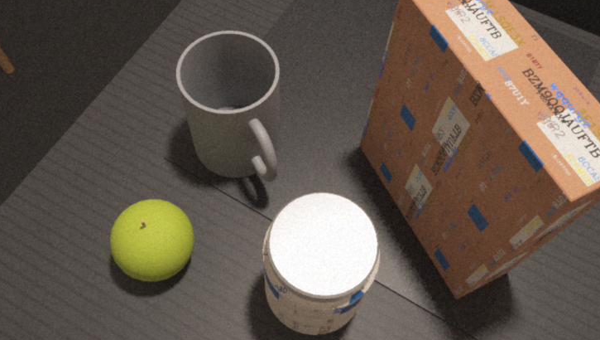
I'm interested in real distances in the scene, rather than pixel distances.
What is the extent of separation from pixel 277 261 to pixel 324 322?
7.6 cm

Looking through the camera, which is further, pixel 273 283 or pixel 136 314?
pixel 136 314

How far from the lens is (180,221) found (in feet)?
1.481

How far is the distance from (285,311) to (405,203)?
0.515 feet

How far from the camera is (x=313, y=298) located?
365 mm

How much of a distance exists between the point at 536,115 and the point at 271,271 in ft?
0.659

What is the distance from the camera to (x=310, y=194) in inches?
15.60

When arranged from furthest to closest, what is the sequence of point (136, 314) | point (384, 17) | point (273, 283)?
1. point (384, 17)
2. point (136, 314)
3. point (273, 283)

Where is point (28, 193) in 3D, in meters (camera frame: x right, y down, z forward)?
(-0.259, 0.023, 0.516)

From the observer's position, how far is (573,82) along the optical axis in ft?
1.088

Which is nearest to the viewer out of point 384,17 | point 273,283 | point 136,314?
point 273,283

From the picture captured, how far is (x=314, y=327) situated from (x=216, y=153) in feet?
0.575

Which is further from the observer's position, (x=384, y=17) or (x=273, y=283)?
(x=384, y=17)

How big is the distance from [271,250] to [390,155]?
0.548 ft

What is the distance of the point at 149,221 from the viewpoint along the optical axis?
43.9cm

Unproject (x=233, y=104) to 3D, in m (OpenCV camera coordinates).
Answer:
(-0.068, -0.068, 0.561)

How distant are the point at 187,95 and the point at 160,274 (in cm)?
14.8

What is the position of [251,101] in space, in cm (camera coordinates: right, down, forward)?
(-5.0, -6.9, 55.3)

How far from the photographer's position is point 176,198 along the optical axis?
51.9 centimetres

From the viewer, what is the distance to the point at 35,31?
5.251ft

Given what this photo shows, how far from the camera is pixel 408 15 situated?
0.371 meters

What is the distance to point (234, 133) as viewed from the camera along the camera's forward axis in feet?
1.497
